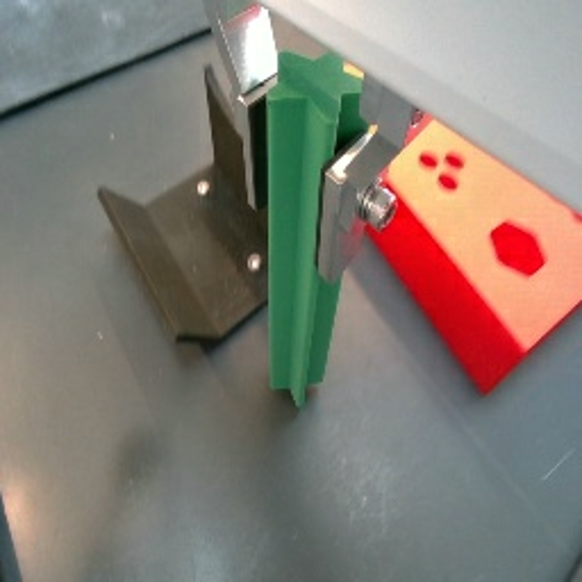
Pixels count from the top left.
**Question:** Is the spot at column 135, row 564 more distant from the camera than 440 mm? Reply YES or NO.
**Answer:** NO

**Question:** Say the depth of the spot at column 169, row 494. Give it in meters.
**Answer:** The spot at column 169, row 494 sits about 0.207 m away.

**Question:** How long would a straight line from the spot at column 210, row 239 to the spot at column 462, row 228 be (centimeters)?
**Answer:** They're about 18.4 cm apart.

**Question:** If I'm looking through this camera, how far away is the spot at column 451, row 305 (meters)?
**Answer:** 0.238 m from the camera.

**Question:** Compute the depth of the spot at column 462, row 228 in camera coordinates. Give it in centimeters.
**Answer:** About 23.6 cm from the camera.

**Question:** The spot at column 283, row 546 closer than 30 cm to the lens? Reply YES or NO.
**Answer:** YES

